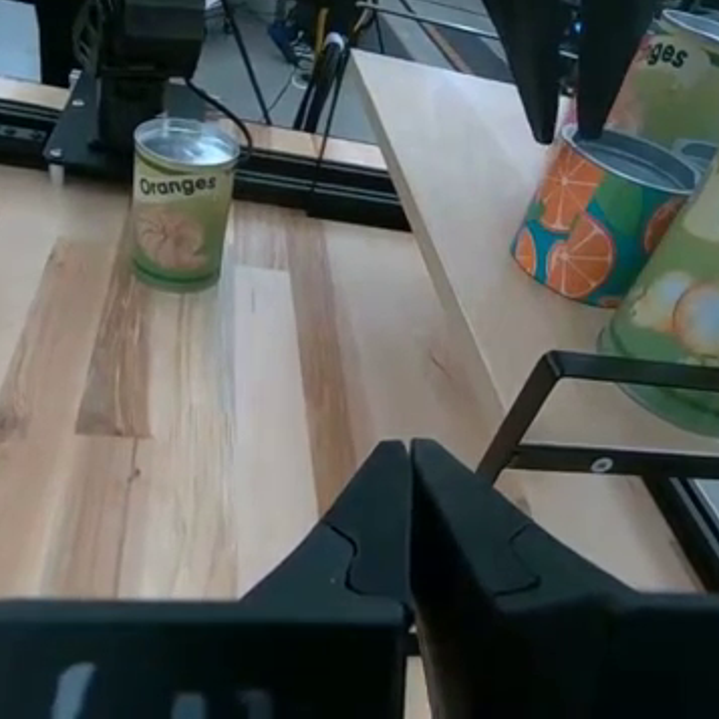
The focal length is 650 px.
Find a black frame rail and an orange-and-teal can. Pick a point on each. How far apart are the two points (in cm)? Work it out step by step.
Black frame rail: pixel (667, 470), depth ≈ 22.6 cm
Orange-and-teal can: pixel (609, 196), depth ≈ 26.6 cm
Difference across the image ≈ 10.6 cm
Depth difference = 26.6 - 22.6 = 4.0 cm
Straight-line distance = sqrt(difference across the image^2 + depth difference^2) = sqrt(10.6^2 + 4.0^2) = 11.3 cm
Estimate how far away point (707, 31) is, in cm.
32.8
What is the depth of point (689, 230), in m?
0.21
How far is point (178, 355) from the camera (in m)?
0.42
